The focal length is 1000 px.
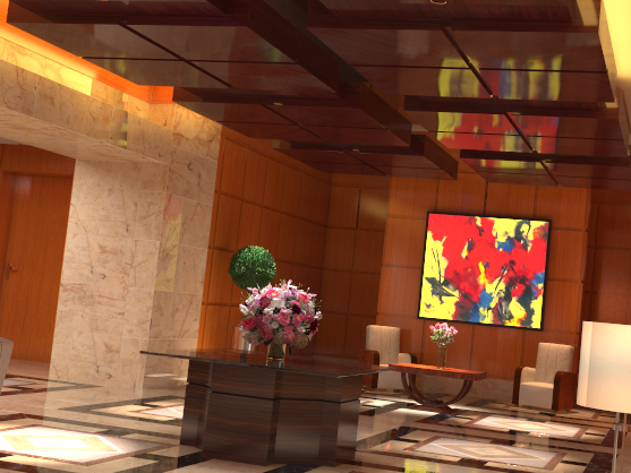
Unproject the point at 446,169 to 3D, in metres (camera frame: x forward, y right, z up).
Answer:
(14.46, 1.91, 0.98)

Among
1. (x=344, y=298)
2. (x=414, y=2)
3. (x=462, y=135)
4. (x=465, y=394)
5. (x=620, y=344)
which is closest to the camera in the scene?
(x=620, y=344)

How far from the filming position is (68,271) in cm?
1276

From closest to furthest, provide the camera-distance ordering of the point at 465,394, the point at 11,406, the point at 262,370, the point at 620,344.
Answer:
the point at 620,344 → the point at 262,370 → the point at 11,406 → the point at 465,394

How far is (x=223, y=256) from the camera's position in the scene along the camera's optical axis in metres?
14.9

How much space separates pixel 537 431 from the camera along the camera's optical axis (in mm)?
11509

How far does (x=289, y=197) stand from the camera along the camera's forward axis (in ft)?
56.1

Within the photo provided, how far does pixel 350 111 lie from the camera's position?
1061 cm

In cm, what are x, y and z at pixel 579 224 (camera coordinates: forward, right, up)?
(1528, 408, 18)

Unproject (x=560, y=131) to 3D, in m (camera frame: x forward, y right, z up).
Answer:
(10.45, 2.59, 1.11)

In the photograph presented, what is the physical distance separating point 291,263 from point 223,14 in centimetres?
995

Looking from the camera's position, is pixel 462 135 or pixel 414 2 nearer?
pixel 414 2

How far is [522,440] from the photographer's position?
414 inches

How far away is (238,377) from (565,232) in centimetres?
897

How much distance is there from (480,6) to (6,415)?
5377 mm

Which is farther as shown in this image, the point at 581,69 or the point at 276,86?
the point at 276,86

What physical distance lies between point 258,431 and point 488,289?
867cm

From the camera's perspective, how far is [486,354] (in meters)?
15.6

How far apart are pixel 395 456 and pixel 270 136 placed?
548 centimetres

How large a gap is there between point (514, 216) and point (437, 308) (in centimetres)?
190

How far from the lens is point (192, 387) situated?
820cm

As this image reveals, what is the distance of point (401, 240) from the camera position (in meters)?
16.2

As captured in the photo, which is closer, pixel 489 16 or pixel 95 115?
pixel 489 16
